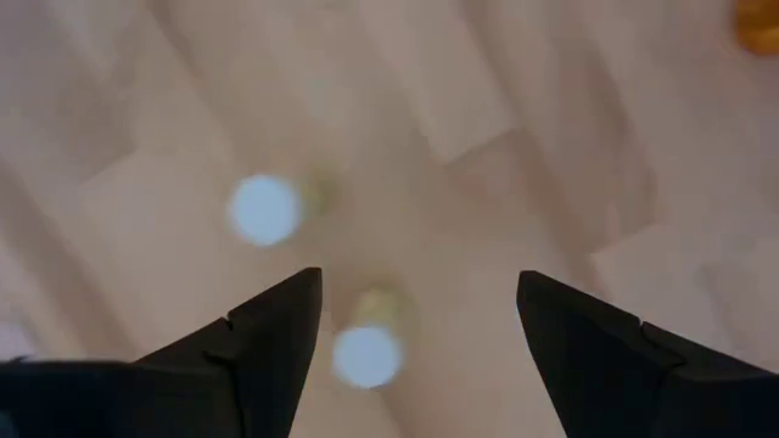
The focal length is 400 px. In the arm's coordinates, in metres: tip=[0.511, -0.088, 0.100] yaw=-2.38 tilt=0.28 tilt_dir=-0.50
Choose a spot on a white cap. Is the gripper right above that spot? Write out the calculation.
White cap: pixel (369, 348)
Where the gripper would land: (429, 245)
Offset right in the picture ≈ -0.023 m
Offset up in the picture ≈ -0.032 m
Picture right, in the arm's axes = (cos(yaw), sin(yaw)) = (cos(-2.38), sin(-2.38)) = (-0.724, -0.690)
Picture up, in the arm's axes = (-sin(yaw), cos(yaw)) = (0.690, -0.724)
Move = offset right × picture right + offset up × picture up = -0.023 × (-0.724, -0.690) + (-0.032) × (0.690, -0.724) = (-0.005, 0.039) m
Target = tip + move = (0.511, -0.088) + (-0.005, 0.039) = (0.506, -0.049) m
Length of the move = √((-0.005)² + 0.039²) = 0.039 m
Lined up (within 0.02 m)? 0.039 ≥ 0.02, so no
